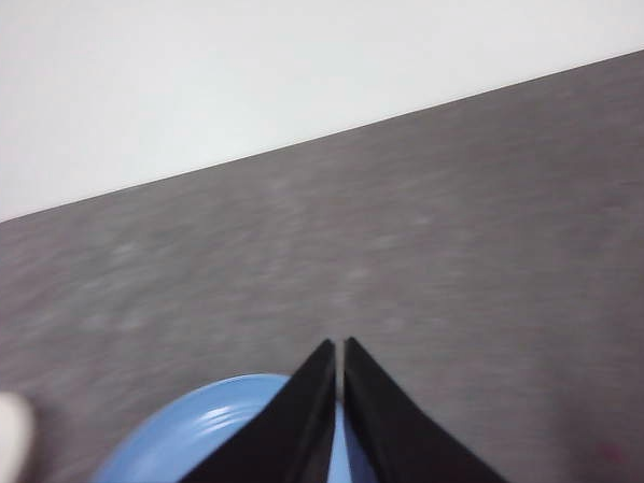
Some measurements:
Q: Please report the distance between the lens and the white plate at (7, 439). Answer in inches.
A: 16.4
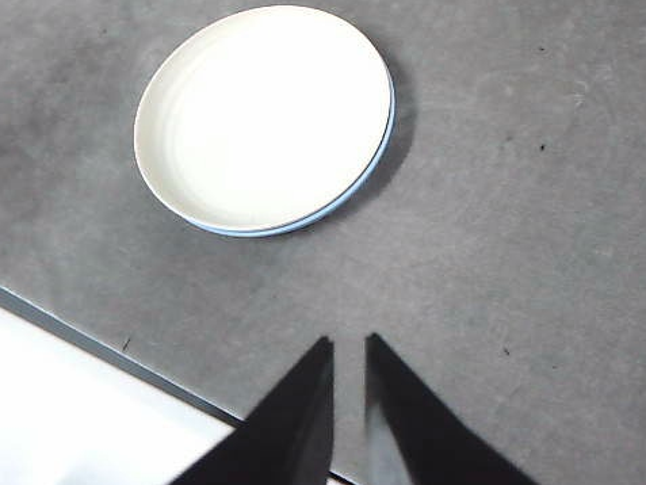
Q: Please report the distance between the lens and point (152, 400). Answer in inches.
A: 17.0
